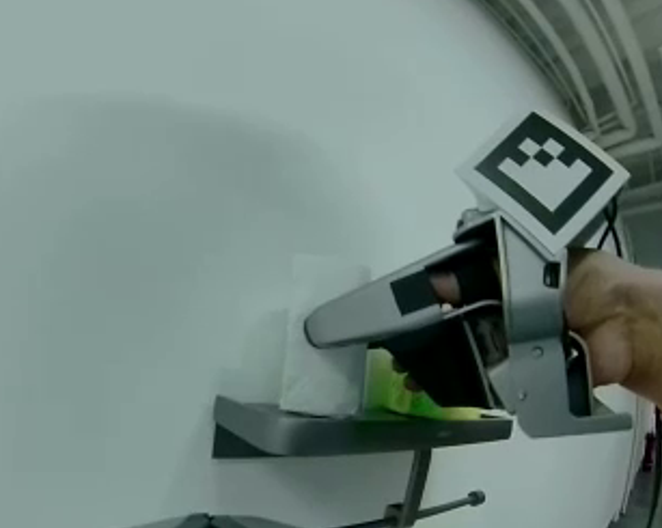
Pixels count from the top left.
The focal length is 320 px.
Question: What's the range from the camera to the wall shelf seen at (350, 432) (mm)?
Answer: 171 millimetres.

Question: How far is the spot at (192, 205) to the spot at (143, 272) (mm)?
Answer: 70 millimetres.

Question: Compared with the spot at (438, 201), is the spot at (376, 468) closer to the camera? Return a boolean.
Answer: True

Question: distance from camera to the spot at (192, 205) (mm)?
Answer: 251 millimetres.

